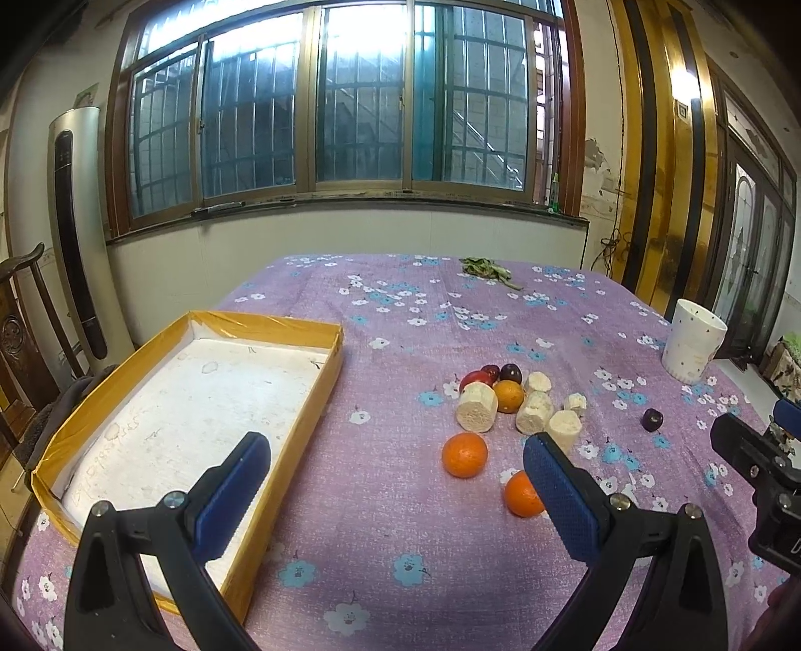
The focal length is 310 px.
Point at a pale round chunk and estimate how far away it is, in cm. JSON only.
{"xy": [476, 407], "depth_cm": 24.8}
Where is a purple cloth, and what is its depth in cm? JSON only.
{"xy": [388, 552], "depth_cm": 16.3}
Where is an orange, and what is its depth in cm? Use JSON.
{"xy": [465, 453], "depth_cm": 20.5}
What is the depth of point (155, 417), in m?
0.234
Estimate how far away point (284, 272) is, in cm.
60.2
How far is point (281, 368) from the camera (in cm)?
32.5
